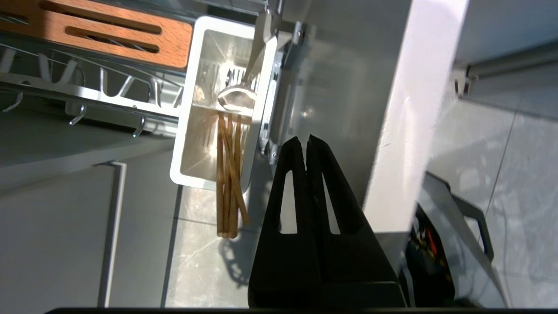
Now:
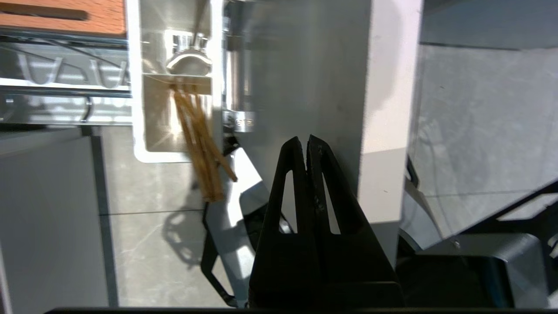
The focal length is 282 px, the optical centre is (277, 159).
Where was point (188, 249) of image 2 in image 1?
[238, 267]
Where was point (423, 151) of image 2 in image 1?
[495, 221]
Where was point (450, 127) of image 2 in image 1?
[531, 201]
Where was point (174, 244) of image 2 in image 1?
[227, 259]
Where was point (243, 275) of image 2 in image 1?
hidden
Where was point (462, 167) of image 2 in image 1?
[538, 248]
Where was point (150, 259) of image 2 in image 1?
[202, 268]
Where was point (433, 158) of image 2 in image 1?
[505, 231]
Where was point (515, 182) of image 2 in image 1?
out of view
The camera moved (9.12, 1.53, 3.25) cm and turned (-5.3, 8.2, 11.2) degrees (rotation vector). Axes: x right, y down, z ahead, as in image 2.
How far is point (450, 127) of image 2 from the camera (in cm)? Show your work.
In image 1: (531, 201)
Lens distortion: too large to triangulate
Estimated depth ~ 107.9 cm
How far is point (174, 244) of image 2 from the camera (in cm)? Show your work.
In image 1: (227, 259)
Lens distortion: small
With the camera's turn undone = (227, 259) rotated by (5.3, -8.2, -11.2) degrees = (205, 245)
Shift in x = 205 - 174 = 31 px
Pixels from centre = 205 - 277 = -72 px
Depth = (focal length * move right - pixels from centre * move ahead) / shift = (282 * 9.12 - (-72) * 3.25) / 31 = (2571.84 - (-234)) / 31 = 2805.84 / 31 = 90.5 cm
